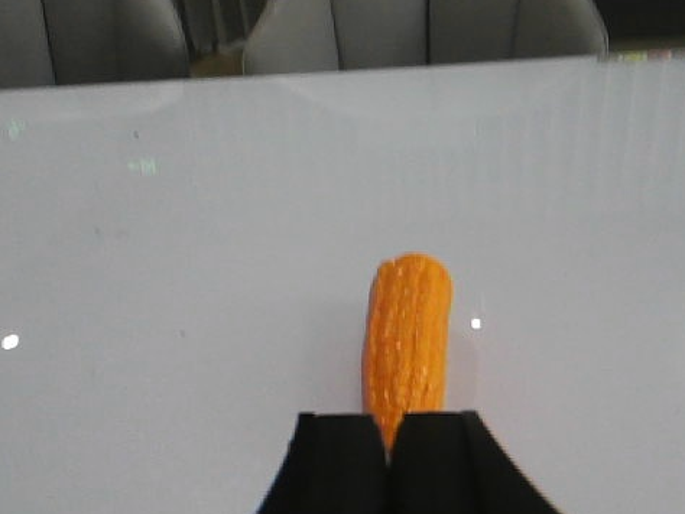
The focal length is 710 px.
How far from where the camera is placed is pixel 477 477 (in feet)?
0.30

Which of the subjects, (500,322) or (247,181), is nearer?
(500,322)

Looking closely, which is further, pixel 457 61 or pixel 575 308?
pixel 457 61

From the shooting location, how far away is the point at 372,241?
0.52 meters

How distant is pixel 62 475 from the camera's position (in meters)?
0.35

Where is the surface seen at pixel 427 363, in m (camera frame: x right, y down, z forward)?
(0.040, 0.050, 0.334)

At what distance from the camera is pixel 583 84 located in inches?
30.67

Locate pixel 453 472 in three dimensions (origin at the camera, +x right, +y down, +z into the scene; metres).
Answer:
(0.015, 0.029, 0.096)

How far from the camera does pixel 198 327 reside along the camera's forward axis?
44.6cm

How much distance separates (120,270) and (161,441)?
0.19 meters

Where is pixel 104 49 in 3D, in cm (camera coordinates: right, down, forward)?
(-37.3, -32.6, 115.9)

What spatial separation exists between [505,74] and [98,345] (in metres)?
0.58

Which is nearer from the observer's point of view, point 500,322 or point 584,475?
point 584,475

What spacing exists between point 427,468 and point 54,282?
46.5 cm

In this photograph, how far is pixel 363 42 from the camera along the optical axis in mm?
1016

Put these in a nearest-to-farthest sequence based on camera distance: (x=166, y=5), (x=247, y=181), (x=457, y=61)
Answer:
(x=247, y=181) → (x=457, y=61) → (x=166, y=5)

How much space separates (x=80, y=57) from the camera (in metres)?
1.18

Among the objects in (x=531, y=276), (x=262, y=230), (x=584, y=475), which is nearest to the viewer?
(x=584, y=475)

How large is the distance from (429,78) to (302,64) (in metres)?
0.22

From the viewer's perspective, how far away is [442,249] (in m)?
0.50

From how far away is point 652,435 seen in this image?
0.33 meters

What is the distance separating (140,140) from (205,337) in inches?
14.80

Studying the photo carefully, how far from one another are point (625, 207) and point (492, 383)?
23.0 centimetres
